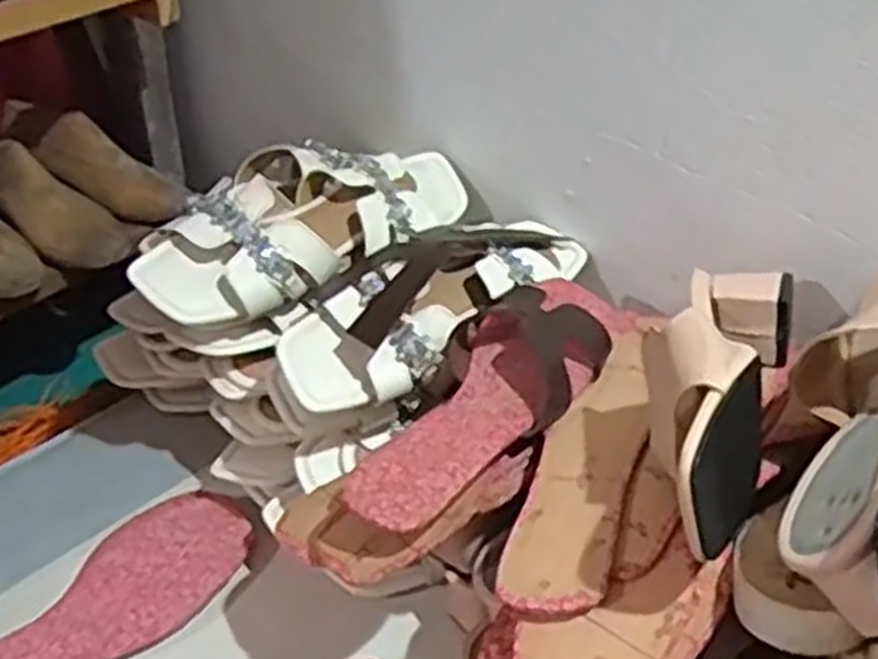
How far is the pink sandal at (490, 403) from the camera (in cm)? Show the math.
Opposite edges: (585, 290), (384, 530)
Physical size ~ 19.2 cm
Size in the image = sqrt((585 - 384)**2 + (530 - 290)**2) = 313 px
Focal length ~ 990 px
Depth = focal length * physical size / size in the image = 990 * 19.2 / 313 = 60.7 cm
